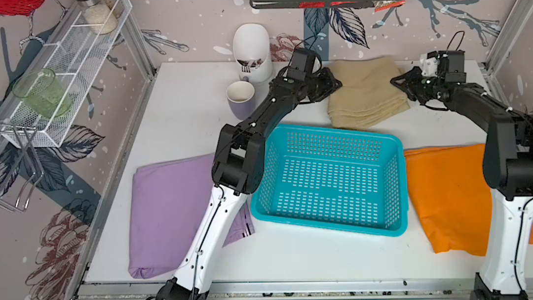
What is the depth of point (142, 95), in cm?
122.9
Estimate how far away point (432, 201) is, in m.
0.918
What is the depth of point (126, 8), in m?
0.935
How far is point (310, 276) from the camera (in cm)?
82.8
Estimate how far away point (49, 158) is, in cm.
81.1
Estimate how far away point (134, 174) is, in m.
0.956
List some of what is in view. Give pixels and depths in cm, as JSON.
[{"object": "wire hook rack", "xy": [0, 163], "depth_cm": 68.7}, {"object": "green glass bowl", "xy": [42, 90], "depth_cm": 68.4}]
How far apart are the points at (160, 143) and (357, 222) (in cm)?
60.5
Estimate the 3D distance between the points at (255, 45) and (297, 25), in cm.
15.6
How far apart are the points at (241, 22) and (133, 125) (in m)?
0.482
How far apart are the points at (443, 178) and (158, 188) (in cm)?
75.2
